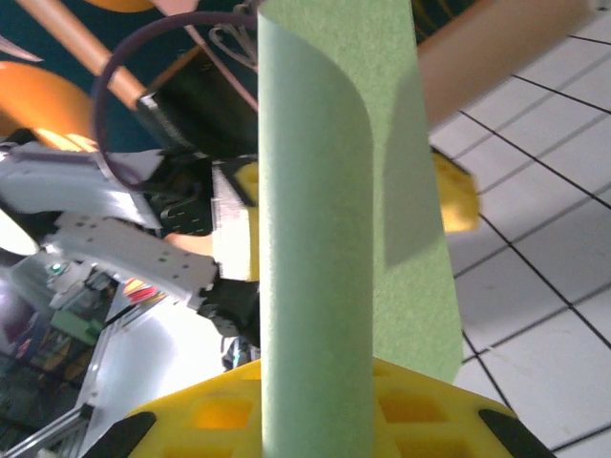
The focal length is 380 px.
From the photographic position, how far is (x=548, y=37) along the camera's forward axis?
25.37 inches

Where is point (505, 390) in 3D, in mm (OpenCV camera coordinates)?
(187, 147, 349)

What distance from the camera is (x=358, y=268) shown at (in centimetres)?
4.8

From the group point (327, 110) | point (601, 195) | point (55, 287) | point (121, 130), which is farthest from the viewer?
point (55, 287)

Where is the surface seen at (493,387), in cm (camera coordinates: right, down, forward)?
(17.9, 14.8, 35.7)

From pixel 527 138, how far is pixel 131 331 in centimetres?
89.5

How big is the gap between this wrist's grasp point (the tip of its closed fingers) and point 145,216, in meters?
0.290

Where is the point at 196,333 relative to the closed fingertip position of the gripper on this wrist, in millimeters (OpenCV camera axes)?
(-211, 158, 629)

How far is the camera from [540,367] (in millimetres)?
343

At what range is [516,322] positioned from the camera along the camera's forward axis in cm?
38.2

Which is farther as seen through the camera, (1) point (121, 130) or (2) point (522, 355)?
(1) point (121, 130)

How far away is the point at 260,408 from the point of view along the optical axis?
0.064 m

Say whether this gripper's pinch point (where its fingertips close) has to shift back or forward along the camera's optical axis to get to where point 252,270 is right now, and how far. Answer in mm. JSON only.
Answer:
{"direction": "forward", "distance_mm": 69}

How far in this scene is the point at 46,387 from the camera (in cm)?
269.6

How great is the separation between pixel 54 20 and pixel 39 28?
0.031m

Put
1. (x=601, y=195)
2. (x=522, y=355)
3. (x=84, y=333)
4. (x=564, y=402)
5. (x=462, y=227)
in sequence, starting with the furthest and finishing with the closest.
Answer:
1. (x=84, y=333)
2. (x=601, y=195)
3. (x=522, y=355)
4. (x=564, y=402)
5. (x=462, y=227)

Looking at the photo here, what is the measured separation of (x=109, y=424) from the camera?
702 millimetres

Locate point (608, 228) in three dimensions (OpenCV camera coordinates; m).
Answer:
(0.313, -0.005, 0.385)

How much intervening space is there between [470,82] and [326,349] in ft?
2.592

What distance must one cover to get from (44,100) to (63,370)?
9.072ft

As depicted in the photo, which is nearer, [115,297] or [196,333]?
[196,333]

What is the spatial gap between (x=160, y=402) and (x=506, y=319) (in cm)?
40.4

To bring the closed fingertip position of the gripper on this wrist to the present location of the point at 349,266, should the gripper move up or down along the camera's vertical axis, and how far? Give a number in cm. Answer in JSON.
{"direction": "up", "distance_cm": 3.0}

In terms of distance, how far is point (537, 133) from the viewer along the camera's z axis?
0.525m

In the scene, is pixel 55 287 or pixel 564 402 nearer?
pixel 564 402

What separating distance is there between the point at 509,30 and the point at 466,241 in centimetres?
45.2

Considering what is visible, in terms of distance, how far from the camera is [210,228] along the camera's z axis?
32.5cm
